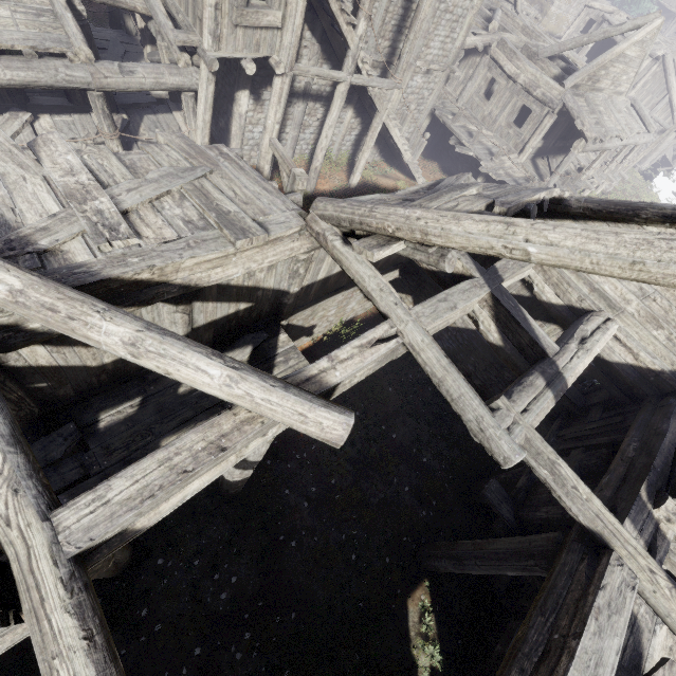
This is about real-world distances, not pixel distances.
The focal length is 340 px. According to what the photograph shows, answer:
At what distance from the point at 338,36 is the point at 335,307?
32.9ft

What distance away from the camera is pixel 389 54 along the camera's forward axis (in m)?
13.9

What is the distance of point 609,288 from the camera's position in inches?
277

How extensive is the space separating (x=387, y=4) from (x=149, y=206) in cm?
1332

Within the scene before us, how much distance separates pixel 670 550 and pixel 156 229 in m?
8.53

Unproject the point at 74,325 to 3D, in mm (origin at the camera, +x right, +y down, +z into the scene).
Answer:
(-2502, -120, 3222)

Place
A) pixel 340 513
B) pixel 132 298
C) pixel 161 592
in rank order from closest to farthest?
pixel 132 298
pixel 161 592
pixel 340 513

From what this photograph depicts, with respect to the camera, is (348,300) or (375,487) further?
(348,300)

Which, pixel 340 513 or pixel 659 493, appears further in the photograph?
pixel 340 513

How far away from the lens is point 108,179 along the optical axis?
5003mm

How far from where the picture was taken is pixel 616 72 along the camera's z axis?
1679 cm

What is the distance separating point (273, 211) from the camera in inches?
214

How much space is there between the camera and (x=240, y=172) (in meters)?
6.07

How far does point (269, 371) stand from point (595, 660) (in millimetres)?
6173

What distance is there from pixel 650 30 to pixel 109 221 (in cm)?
2341

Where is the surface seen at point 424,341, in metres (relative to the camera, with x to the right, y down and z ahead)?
(1.27, 0.05, 4.96)

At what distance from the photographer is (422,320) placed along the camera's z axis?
5.17 meters

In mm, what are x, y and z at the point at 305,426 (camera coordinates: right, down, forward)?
(-344, 937, 3565)

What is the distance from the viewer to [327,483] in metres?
8.92

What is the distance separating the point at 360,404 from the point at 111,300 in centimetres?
732

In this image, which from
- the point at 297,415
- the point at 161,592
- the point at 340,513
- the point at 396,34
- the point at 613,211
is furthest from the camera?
the point at 396,34

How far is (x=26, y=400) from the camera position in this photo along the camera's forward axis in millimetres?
4820

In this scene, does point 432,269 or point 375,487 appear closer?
point 432,269
